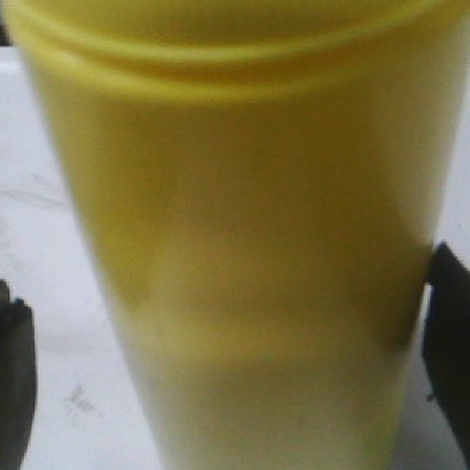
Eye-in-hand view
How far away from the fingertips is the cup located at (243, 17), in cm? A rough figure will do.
Looks like 6 centimeters.
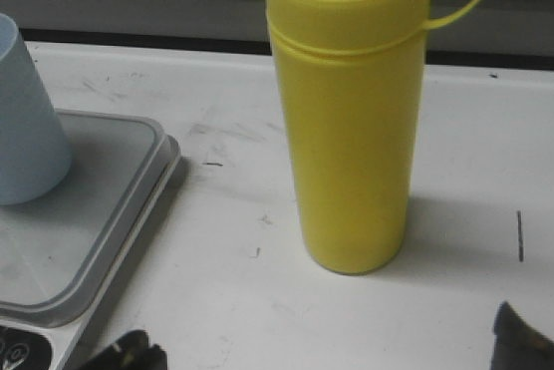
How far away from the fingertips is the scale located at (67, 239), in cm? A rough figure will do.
Looks like 21 centimeters.
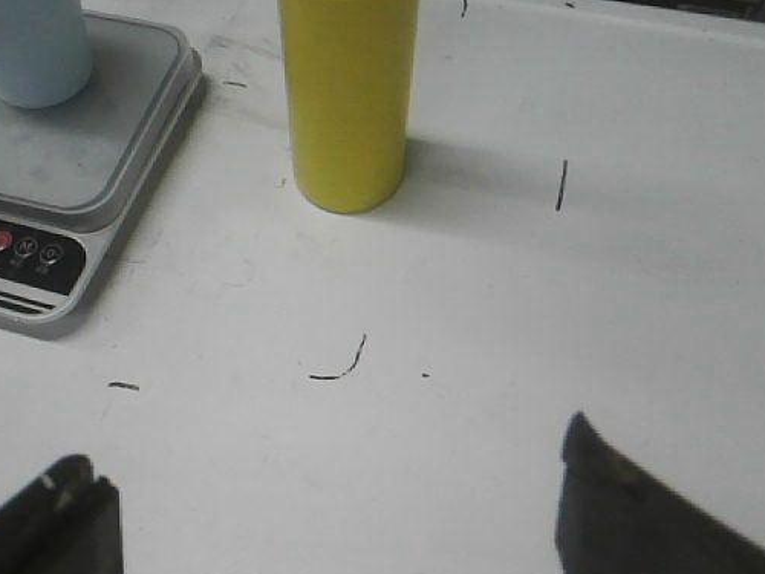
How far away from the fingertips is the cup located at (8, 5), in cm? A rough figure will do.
Looks like 32 centimeters.
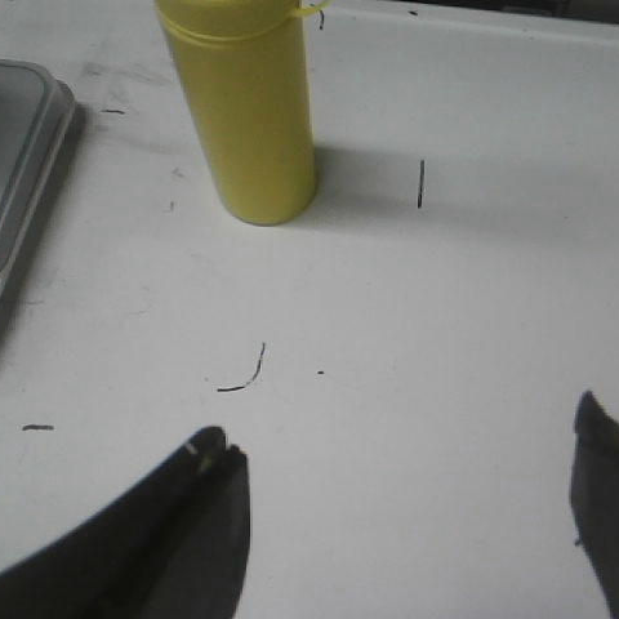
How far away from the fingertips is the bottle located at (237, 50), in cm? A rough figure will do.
Looks like 22 centimeters.
